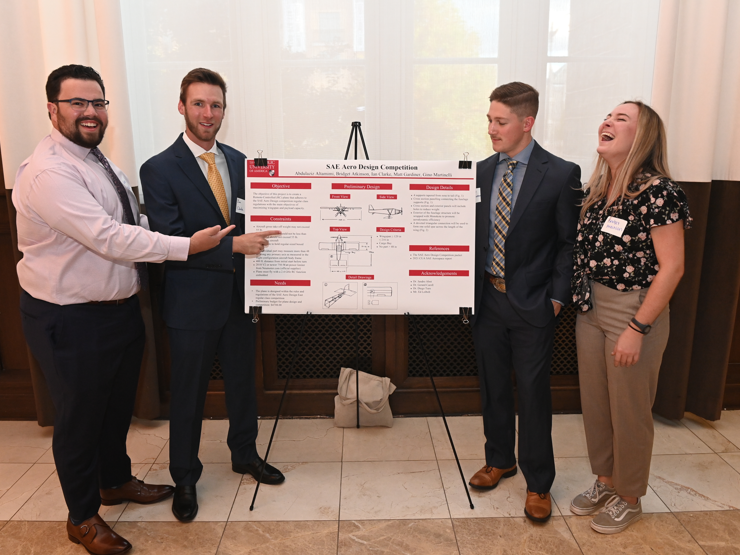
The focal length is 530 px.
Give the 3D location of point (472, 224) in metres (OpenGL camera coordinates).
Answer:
(0.43, 0.22, -2.23)

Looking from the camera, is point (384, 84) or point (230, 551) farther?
point (384, 84)

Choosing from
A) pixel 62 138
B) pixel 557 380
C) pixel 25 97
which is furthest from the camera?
pixel 557 380

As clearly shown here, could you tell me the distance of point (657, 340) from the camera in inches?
79.8

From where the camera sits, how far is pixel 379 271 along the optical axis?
228 centimetres

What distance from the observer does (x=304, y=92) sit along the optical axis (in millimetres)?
2834

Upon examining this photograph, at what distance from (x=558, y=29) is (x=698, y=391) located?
212 centimetres

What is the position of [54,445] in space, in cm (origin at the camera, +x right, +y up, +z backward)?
(-121, -64, -203)

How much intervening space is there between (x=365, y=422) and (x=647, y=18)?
2649mm

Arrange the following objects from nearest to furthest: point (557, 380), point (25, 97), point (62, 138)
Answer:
1. point (62, 138)
2. point (25, 97)
3. point (557, 380)

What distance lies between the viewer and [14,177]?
268 cm

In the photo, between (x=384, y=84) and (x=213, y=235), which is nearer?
(x=213, y=235)

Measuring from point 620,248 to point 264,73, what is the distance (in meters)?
1.96

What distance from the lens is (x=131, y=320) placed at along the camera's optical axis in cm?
216

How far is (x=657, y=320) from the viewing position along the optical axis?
2029 millimetres

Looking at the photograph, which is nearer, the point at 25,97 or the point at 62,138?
the point at 62,138

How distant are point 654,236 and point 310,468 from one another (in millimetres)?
1872

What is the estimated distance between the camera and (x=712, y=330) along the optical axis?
2885 mm

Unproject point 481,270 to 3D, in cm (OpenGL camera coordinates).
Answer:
(48, 3, -229)

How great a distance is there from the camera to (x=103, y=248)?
1.92 metres

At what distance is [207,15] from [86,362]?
185cm

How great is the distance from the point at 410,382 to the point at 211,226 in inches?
61.8

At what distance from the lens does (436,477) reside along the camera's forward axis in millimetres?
2559
